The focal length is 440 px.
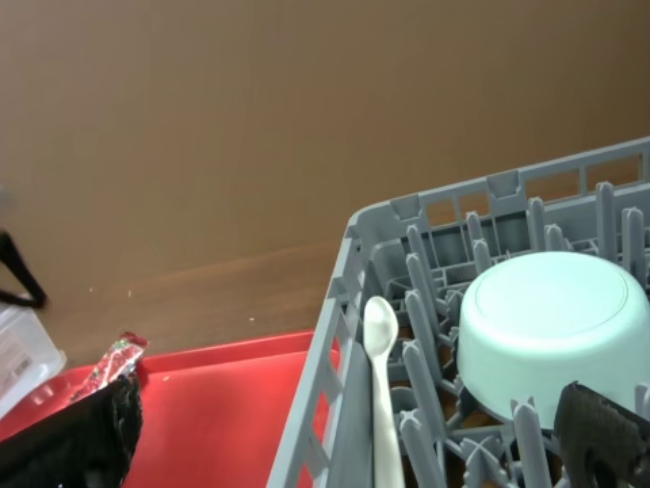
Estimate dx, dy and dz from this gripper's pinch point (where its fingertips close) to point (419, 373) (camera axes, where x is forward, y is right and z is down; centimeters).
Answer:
(16.0, 5.0, 4.1)

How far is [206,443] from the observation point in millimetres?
371

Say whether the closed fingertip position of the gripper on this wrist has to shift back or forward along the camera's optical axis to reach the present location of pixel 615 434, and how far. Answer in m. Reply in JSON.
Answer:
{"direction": "back", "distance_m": 0.022}

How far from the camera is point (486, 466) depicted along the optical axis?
24.3cm

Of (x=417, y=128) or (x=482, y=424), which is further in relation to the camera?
(x=417, y=128)

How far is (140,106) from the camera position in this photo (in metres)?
0.64

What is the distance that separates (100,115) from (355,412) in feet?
1.96

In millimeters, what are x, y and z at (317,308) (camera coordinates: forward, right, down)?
(509, -8, 74)

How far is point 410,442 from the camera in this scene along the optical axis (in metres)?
0.21

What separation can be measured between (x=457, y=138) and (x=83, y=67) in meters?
0.53

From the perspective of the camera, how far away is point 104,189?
723 millimetres

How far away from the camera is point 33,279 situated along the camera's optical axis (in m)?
0.41

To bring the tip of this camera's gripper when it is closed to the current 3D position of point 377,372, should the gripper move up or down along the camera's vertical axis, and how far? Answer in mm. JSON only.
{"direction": "down", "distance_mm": 57}

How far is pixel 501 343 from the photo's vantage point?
23.1cm

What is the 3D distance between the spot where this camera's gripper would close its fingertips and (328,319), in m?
0.20

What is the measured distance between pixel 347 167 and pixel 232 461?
1.306ft

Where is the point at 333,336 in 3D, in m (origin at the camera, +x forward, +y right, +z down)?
(0.287, 0.006, 0.060)

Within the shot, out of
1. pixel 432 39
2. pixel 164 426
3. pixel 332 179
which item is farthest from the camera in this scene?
pixel 332 179

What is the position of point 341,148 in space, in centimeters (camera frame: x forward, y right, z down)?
(60.0, 2.4, -13.1)

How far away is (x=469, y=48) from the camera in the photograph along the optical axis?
0.51 m

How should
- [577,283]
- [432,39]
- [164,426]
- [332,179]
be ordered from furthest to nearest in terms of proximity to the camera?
1. [332,179]
2. [432,39]
3. [164,426]
4. [577,283]

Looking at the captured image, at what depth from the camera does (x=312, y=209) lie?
2.151ft

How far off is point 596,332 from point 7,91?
0.82m

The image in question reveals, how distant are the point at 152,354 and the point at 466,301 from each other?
41.8 cm

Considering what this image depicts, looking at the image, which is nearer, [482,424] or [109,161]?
[482,424]

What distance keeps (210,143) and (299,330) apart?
1.047ft
